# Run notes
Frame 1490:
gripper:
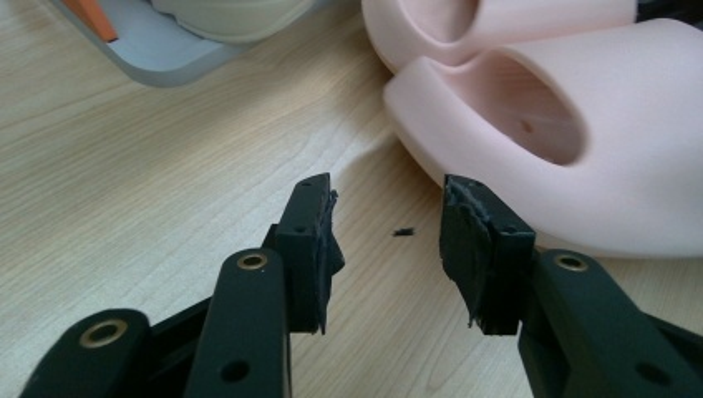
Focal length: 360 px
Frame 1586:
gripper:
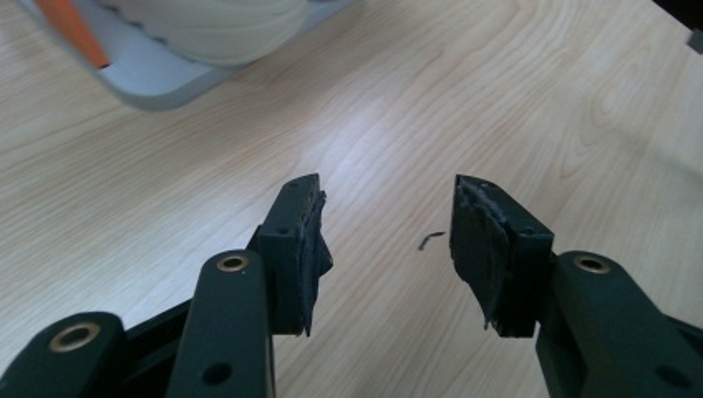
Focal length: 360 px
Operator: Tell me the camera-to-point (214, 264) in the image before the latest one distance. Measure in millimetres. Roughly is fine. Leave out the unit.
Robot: 161
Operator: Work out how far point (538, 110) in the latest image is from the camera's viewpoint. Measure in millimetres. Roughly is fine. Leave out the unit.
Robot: 282
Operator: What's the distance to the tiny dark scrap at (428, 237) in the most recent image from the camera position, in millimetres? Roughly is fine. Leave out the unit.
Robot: 205
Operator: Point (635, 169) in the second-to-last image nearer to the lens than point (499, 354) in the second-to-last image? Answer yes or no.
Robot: yes
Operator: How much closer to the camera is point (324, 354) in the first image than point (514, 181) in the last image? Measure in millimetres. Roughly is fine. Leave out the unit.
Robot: 84
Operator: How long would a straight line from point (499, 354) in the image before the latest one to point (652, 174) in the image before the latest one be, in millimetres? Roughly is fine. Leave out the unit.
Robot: 106
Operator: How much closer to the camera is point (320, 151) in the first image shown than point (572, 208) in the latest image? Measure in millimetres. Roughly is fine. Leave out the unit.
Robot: 47
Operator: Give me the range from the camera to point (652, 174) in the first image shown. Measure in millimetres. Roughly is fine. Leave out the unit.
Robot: 148
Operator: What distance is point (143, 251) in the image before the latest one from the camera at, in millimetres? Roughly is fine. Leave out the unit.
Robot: 155
